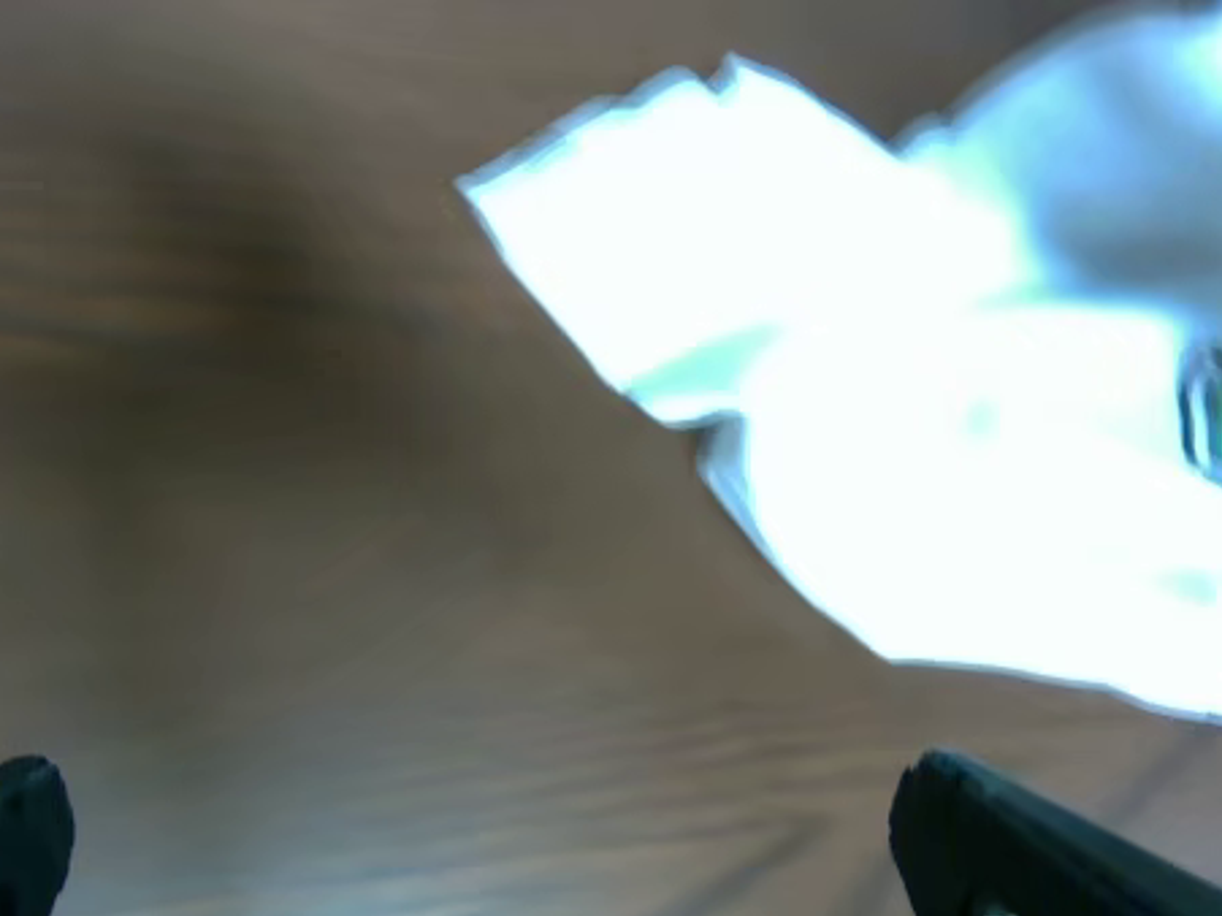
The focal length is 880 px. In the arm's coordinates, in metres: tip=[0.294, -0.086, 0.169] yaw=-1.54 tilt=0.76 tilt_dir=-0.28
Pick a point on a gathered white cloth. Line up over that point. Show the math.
Gathered white cloth: pixel (917, 307)
Spot straight below the gripper: (314, 753)
Error right in the picture ≈ 0.231 m
Error up in the picture ≈ 0.173 m
Picture right, in the arm's axes = (cos(yaw), sin(yaw)) = (cos(-1.54), sin(-1.54)) = (0.031, -1.000)
Picture up, in the arm's axes = (-sin(yaw), cos(yaw)) = (1.000, 0.031)
Move = error right · picture right + error up · picture up = 0.231 · (0.031, -1.000) + 0.173 · (1.000, 0.031) = (0.180, -0.226) m
Goal = tip + move = (0.294, -0.086) + (0.180, -0.226) = (0.474, -0.312) m
Distance to move = √(0.180² + (-0.226)²) = 0.289 m
Lined up to begin with (within 0.02 m)? 0.289 ≥ 0.02, so no
